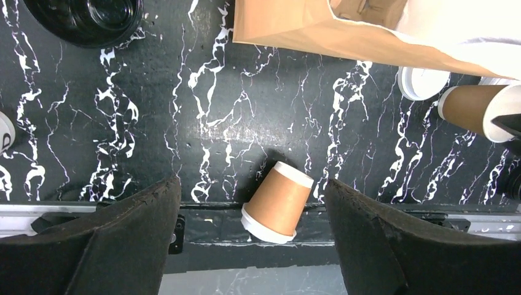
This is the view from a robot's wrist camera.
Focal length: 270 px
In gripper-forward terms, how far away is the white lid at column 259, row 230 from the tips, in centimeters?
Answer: 6.8
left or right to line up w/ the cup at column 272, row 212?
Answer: right
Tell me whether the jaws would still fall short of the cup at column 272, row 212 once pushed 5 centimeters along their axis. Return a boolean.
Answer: True
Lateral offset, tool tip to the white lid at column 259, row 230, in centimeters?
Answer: right 0.8
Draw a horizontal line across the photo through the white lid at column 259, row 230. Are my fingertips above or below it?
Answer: Above
